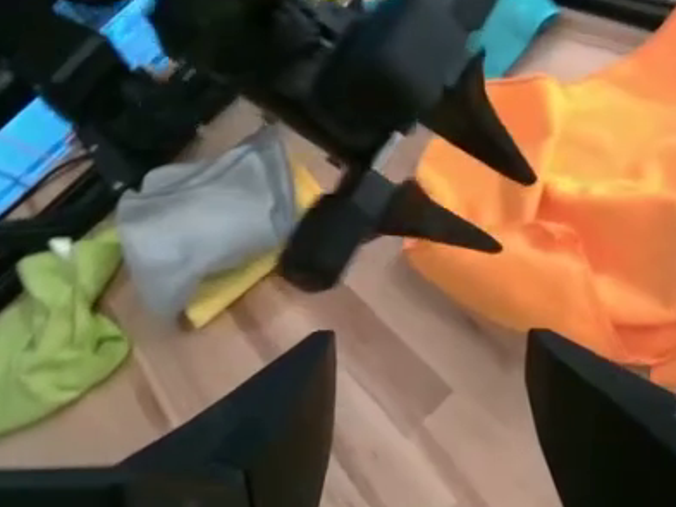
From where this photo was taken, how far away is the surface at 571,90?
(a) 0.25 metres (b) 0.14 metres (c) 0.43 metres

(c) 0.43 metres

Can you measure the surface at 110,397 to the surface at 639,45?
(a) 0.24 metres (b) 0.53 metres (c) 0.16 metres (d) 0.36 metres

(b) 0.53 metres

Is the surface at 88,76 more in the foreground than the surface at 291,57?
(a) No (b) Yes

(a) No

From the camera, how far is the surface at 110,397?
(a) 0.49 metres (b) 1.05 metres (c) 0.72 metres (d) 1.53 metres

(a) 0.49 metres

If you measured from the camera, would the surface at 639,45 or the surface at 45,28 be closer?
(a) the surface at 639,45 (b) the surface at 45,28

(a) the surface at 639,45

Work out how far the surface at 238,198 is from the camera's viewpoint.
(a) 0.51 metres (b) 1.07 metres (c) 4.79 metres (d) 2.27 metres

(a) 0.51 metres

